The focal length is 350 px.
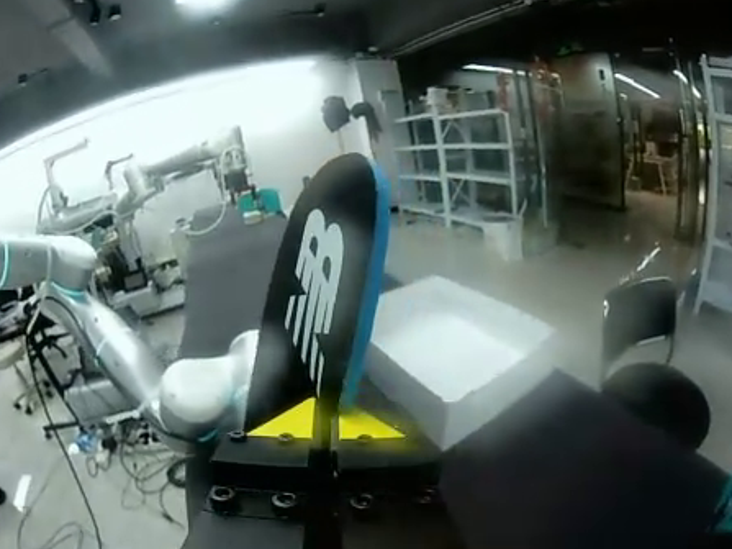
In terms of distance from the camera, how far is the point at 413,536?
56 millimetres

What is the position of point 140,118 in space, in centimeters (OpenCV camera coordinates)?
(-294.9, -210.0, 354.4)

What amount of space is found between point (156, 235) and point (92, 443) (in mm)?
3079

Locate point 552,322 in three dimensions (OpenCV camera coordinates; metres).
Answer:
(1.267, 0.315, 2.081)

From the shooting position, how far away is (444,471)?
0.442m

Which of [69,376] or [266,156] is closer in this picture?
[69,376]

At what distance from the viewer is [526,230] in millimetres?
3182

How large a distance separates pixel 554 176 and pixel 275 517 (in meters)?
3.868

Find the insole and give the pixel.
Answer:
(325, 272)

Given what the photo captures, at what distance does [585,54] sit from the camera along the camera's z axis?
343.3 centimetres

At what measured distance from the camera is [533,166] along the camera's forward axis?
10.022ft

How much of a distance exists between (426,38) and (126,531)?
571.3 cm

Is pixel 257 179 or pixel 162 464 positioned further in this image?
pixel 257 179

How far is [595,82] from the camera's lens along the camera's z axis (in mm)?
3563

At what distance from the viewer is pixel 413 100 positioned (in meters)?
4.869

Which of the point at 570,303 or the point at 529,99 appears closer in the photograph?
the point at 570,303

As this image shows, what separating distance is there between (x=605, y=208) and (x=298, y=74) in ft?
16.077

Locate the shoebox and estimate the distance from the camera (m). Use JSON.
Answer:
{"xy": [449, 351], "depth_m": 0.698}

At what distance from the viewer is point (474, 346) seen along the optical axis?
698mm
